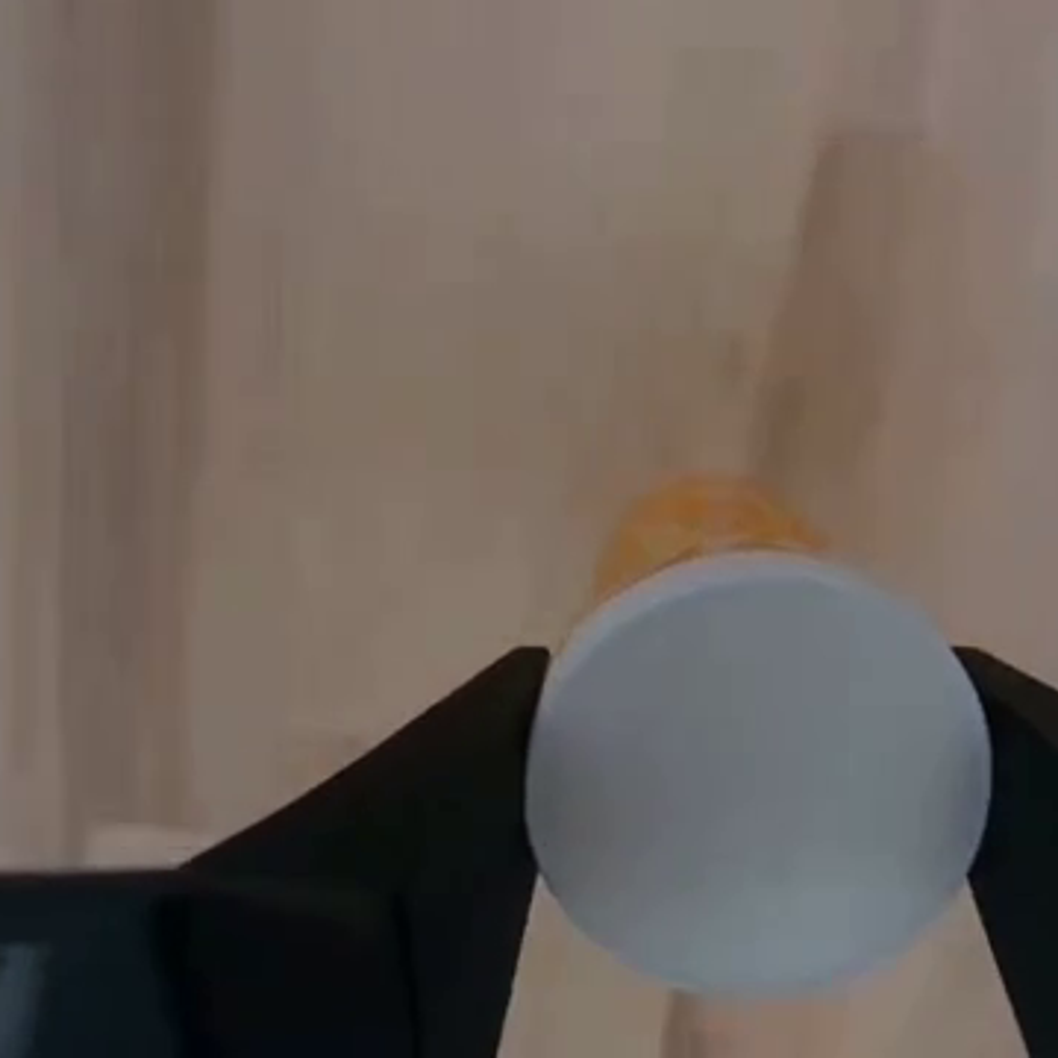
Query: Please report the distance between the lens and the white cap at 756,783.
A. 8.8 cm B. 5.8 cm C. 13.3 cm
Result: A. 8.8 cm
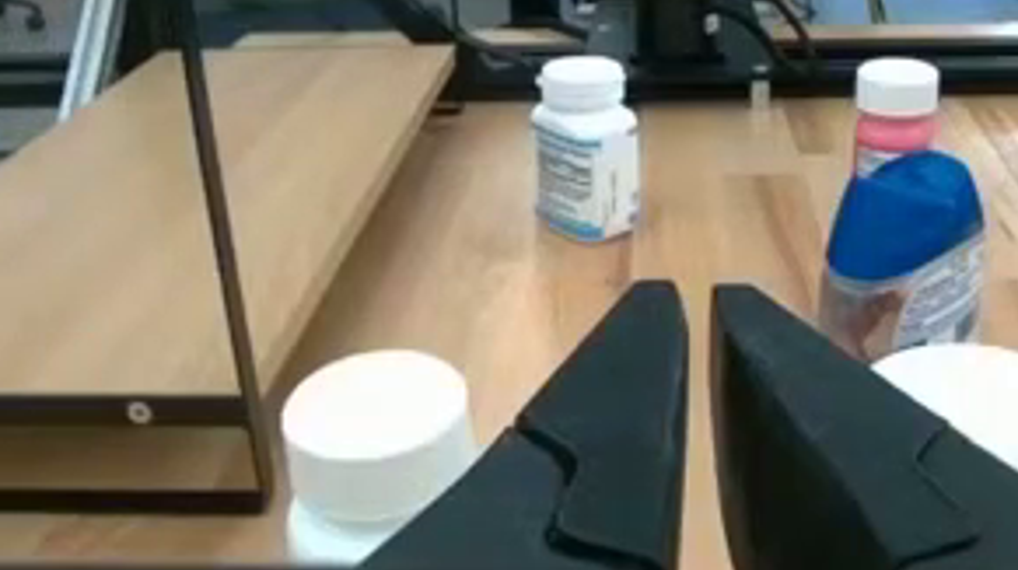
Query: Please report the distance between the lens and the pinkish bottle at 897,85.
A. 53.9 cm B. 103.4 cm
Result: A. 53.9 cm
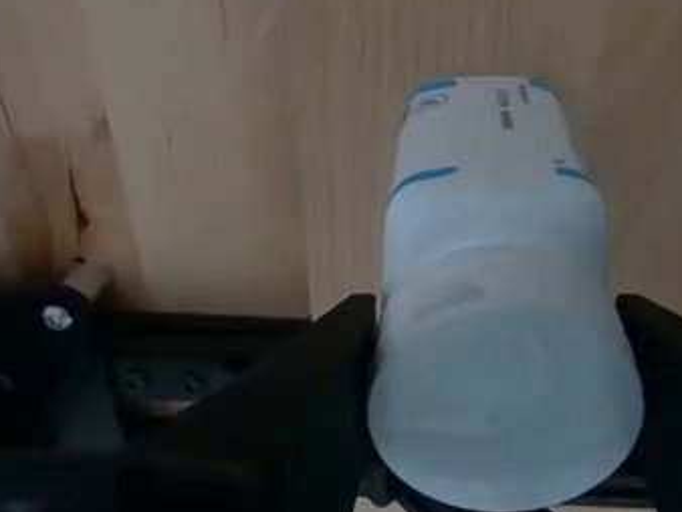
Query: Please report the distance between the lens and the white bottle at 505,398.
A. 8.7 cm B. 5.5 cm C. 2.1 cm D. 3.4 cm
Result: A. 8.7 cm
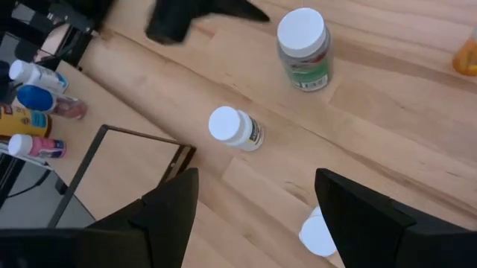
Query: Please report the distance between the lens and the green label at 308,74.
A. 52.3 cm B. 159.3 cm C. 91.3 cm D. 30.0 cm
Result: D. 30.0 cm
